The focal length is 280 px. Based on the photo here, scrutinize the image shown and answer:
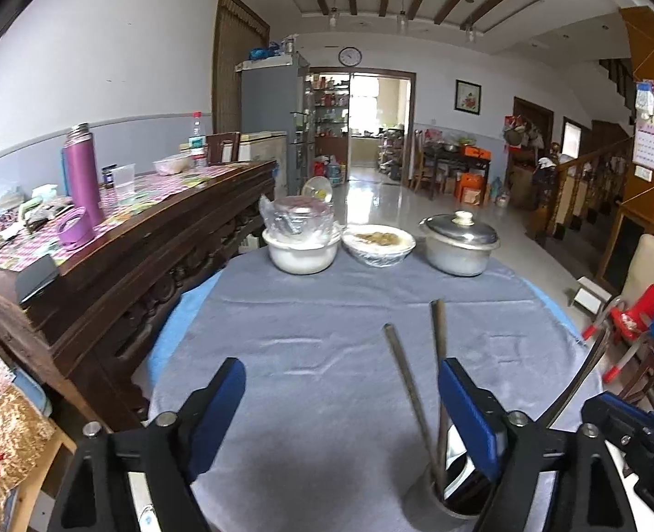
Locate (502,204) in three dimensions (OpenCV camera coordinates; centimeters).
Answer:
(290.1, -107.3, 398.2)

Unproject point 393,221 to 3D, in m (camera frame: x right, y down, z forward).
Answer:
(0.693, -0.474, 2.888)

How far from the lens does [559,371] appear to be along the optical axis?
0.351m

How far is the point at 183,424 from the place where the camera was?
6.8 centimetres

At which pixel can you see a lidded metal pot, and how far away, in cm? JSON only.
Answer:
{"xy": [460, 244], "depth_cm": 59.6}

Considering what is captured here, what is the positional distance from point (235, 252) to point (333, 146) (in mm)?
4201

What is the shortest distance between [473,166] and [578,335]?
4151mm

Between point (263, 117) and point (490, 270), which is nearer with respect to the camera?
point (490, 270)

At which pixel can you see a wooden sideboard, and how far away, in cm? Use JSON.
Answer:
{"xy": [125, 246], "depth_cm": 35.7}

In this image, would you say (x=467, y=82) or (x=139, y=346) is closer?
(x=139, y=346)

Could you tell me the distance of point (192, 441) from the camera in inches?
2.45

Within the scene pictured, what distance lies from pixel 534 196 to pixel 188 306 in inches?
196.88

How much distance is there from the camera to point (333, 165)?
431.9 cm

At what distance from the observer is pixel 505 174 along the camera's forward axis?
166.05 inches

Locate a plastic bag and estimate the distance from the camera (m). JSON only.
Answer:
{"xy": [297, 221], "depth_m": 0.584}

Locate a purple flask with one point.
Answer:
(83, 173)

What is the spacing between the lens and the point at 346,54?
12.282 ft

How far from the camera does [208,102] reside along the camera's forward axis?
211.1cm

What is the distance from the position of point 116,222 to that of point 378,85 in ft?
16.571

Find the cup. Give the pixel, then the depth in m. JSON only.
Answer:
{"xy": [438, 508], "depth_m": 0.140}

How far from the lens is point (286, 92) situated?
2.587 m

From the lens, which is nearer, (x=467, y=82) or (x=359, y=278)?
(x=359, y=278)
